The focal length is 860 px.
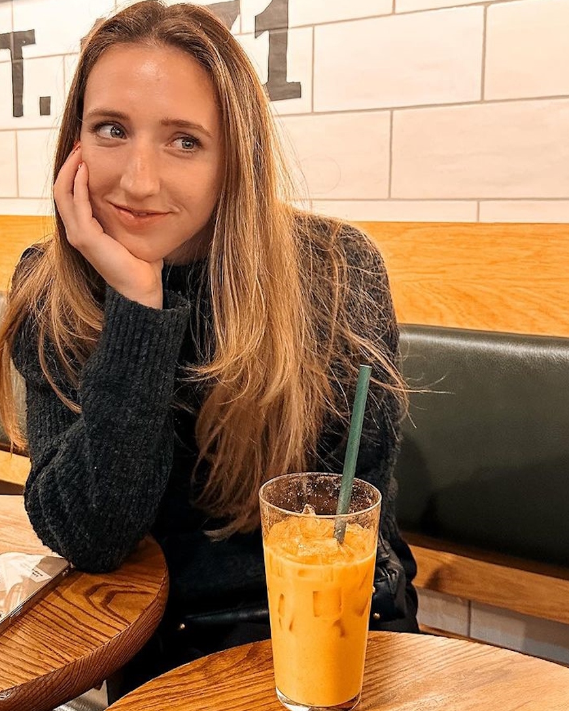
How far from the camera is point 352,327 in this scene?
1.32m

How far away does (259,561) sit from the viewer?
49.2 inches

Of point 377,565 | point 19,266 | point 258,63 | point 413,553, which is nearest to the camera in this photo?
point 377,565

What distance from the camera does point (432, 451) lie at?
1.61 meters

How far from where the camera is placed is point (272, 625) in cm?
78

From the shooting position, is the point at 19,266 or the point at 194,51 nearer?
the point at 194,51

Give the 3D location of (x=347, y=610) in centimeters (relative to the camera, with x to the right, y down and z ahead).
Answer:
(5, 22, 77)

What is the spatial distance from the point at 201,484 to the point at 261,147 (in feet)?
1.65

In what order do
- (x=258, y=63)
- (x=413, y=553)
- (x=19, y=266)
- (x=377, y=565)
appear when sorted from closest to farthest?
(x=377, y=565)
(x=19, y=266)
(x=413, y=553)
(x=258, y=63)

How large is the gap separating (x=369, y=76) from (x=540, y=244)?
1.73ft

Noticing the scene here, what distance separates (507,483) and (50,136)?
1.51m

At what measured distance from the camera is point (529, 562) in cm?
159

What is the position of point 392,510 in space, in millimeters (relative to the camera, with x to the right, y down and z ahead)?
(158, 225, 1292)

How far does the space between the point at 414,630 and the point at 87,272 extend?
28.2 inches

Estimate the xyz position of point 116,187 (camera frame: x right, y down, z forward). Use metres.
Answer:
(-0.24, -0.24, 1.21)

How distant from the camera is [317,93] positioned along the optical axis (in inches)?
75.3

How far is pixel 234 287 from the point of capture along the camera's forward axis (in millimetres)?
1226

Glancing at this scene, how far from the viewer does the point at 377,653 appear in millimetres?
889

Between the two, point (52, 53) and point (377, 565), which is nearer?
point (377, 565)

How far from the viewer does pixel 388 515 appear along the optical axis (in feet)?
4.16

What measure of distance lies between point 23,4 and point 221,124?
1.44 meters

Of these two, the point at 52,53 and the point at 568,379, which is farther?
the point at 52,53

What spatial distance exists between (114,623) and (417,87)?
1.27 m
